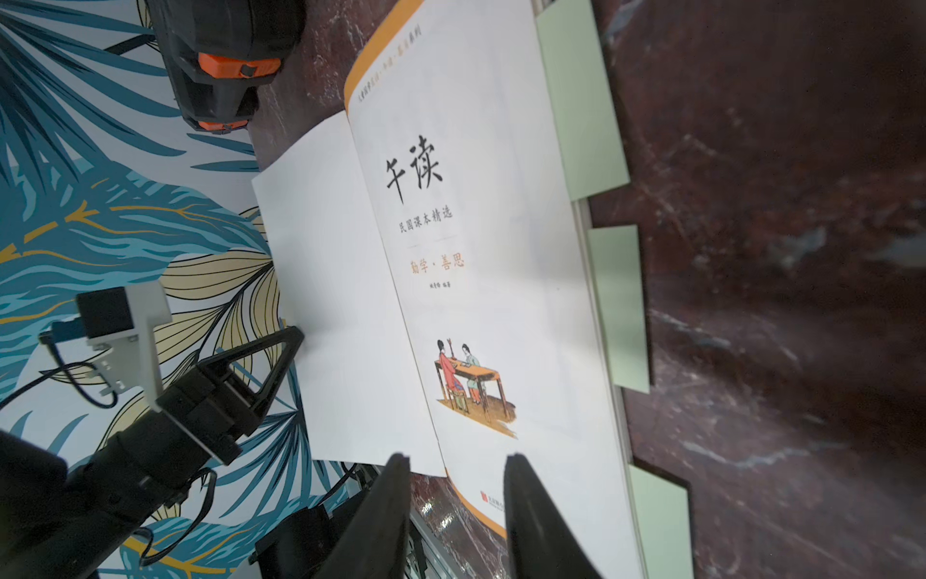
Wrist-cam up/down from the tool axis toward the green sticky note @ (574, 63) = Up
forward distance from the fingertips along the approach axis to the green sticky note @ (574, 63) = 51 millimetres
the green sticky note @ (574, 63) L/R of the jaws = Right
